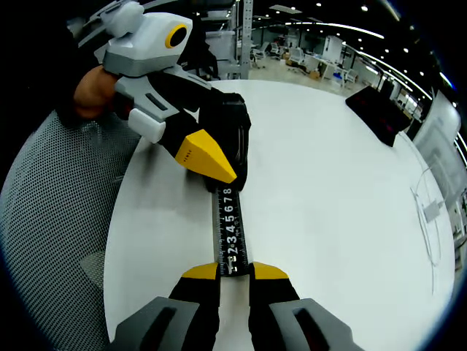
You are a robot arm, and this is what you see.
Prompt: How much jaw opening does the black tape measure require (metres)? Digits only.
Response: 0.026

